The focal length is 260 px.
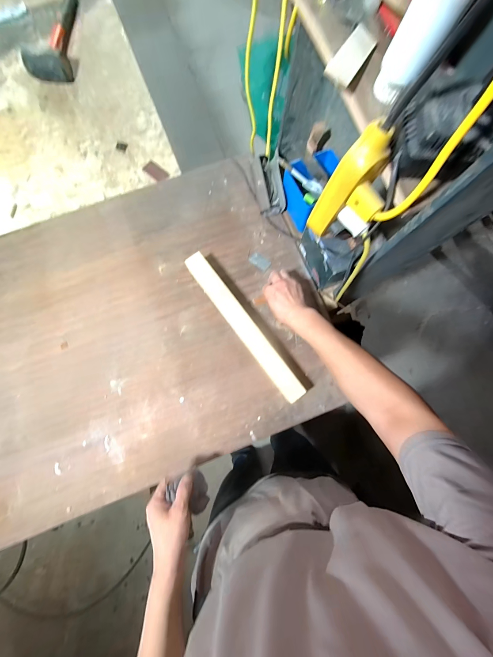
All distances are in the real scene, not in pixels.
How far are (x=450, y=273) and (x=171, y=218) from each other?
170.9 cm

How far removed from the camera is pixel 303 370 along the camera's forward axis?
600 mm

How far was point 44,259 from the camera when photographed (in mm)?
644

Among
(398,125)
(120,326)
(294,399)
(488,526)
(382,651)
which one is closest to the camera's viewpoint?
(382,651)

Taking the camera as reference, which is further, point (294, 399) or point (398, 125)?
point (294, 399)

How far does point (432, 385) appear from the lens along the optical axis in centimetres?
147.9

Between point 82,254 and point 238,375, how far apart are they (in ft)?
1.615

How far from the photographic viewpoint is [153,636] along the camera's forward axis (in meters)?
0.345

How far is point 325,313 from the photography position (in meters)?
0.631

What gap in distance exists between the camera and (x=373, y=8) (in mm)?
337

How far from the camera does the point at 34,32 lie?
83.6 centimetres

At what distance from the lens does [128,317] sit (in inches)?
24.29

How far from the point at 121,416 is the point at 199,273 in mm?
367

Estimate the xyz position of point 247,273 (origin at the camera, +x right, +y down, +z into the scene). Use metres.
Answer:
(0.003, -0.139, 0.643)

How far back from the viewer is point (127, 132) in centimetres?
76.3

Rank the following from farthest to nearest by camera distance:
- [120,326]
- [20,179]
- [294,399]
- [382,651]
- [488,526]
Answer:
[20,179] → [120,326] → [294,399] → [488,526] → [382,651]

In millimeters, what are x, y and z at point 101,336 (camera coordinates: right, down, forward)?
(-345, 19, 610)

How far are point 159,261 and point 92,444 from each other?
45.1 cm

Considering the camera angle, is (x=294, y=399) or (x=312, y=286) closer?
(x=294, y=399)

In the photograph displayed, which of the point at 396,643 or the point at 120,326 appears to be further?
the point at 120,326

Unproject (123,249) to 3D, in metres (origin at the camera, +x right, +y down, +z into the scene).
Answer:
(-0.309, -0.197, 0.643)

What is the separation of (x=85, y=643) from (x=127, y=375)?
1763 mm

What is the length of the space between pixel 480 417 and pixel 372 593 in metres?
1.727
